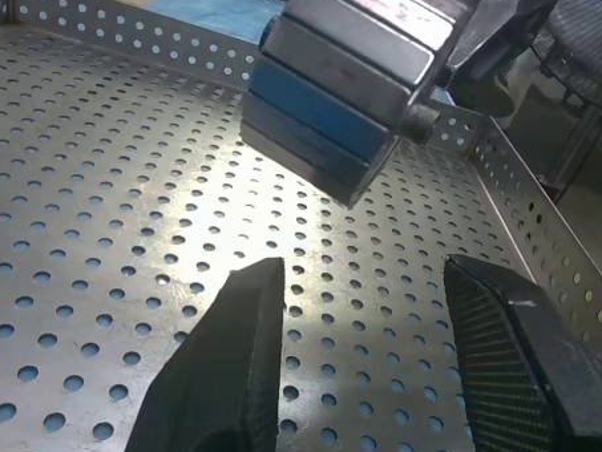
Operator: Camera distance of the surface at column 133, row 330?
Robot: 19.1 cm.
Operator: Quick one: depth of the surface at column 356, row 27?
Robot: 8.6 cm.
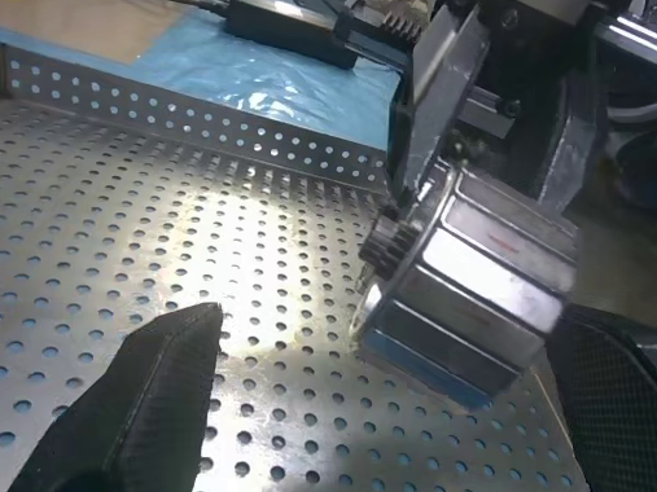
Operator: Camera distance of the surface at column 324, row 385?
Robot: 24.3 cm.
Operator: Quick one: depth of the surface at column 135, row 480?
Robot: 6.0 cm.
